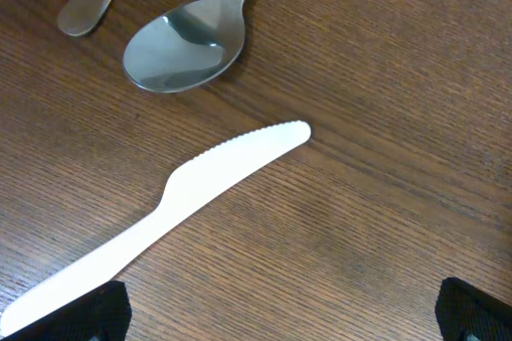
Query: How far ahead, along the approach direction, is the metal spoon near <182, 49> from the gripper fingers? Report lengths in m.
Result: In the pointing direction, the distance still to close between the jaws and the metal spoon near <182, 49> is 0.090 m.
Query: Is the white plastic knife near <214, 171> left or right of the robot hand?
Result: To grasp the white plastic knife near <214, 171>, the jaws have to slide left.
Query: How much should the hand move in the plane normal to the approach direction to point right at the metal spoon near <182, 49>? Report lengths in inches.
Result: The alignment correction needed for the metal spoon near <182, 49> in the gripper frame is 1.9 in left and 2.4 in up.
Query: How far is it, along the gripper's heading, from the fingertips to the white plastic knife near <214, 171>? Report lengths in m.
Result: The fingertips would draw level with the white plastic knife near <214, 171> after a forward move of 0.075 m.
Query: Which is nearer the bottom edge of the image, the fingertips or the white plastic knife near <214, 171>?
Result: The fingertips are nearer the bottom of the image than the white plastic knife near <214, 171>.
